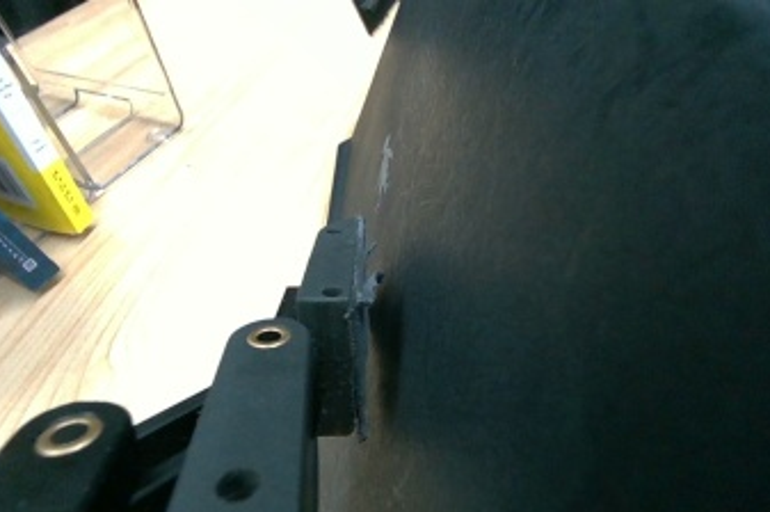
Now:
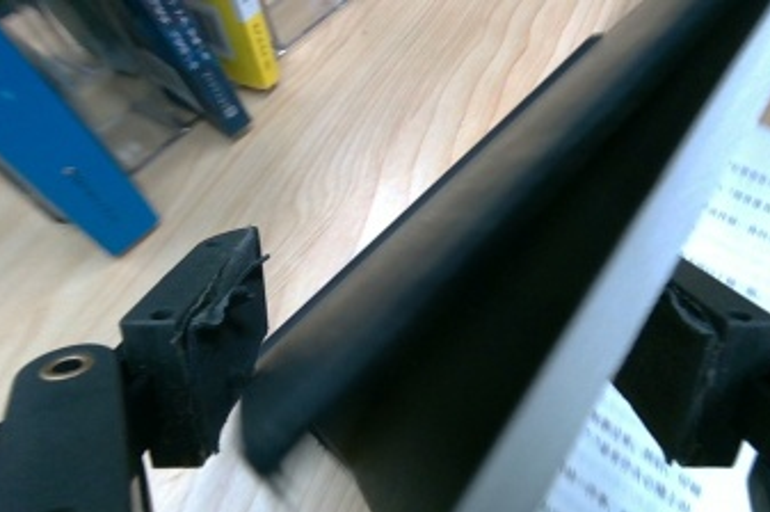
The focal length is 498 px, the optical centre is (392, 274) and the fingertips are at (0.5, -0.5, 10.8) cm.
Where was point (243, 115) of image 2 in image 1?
[48, 265]
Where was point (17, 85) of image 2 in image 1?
out of view
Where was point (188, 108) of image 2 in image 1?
out of view
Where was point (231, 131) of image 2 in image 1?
[35, 284]
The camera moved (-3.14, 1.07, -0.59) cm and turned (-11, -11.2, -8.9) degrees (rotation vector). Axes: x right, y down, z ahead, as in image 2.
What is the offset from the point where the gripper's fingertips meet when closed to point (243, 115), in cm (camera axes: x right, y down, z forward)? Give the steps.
Same point in image 1: (48, 265)
Lens distortion: small
With the camera's turn undone = (48, 265) rotated by (11, 11.2, 8.9) degrees = (180, 131)
Parallax in x = 180 − 243 = -63 px
Pixels from centre = 180 − 392 = -212 px
Depth = (focal length × move right − pixels from centre × move ahead) / parallax = (498 × (-3.14) − (-212) × (-0.59)) / (-63) = (-1563.72 − 125.08) / (-63) = -1688.8 / (-63) = 26.8 cm
Right of the camera = (x − centre x) × depth / focal length = (243 − 392) × 26.8 / 498 = -8.0 cm
Down from the camera = (y − centre y) × depth / focal length = (115 − 274) × 26.8 / 498 = -8.6 cm
Offset = (right, down, depth) − fingertips = (-8.0, -8.6, 26.8) − (0.5, -0.5, 10.8) = (-8.5, -8.1, 16.0) cm
Is that point where the fingertips would close? no
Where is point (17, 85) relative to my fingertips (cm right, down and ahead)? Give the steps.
Same point in image 1: out of view, so can't triangulate
Depth ≈ 16.5 cm
Right of the camera ≈ -12.6 cm
Down from the camera ≈ -6.3 cm
Offset = (right, down, depth) − fingertips = (-12.6, -6.3, 16.5) − (0.5, -0.5, 10.8) = (-13.1, -5.8, 5.7) cm
Is that point where the fingertips would close? no
